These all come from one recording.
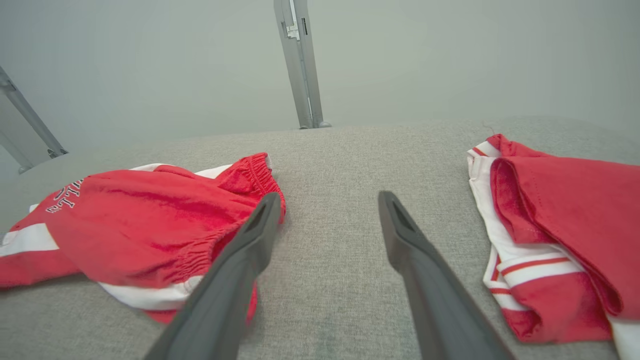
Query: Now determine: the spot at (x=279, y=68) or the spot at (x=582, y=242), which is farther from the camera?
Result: The spot at (x=279, y=68).
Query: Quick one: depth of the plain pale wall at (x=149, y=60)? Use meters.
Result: Roughly 0.667 meters.
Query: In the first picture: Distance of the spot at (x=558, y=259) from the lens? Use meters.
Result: Roughly 0.150 meters.
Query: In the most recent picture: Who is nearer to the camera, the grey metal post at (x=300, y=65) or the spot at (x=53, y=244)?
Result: The spot at (x=53, y=244).
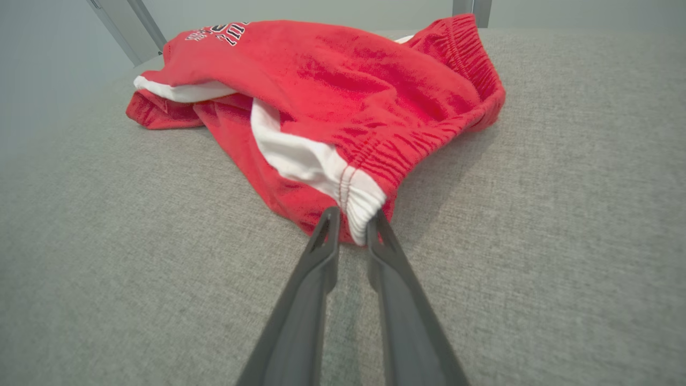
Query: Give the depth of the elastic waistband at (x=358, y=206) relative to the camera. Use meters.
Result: Roughly 0.091 meters.
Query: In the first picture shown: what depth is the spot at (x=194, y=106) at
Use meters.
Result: Roughly 0.732 meters.
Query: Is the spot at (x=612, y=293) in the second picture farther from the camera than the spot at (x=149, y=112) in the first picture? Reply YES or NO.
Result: NO.
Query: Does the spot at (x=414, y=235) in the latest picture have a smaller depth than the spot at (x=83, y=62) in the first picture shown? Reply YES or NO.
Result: YES.
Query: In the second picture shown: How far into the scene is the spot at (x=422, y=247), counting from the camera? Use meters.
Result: Roughly 0.115 meters.
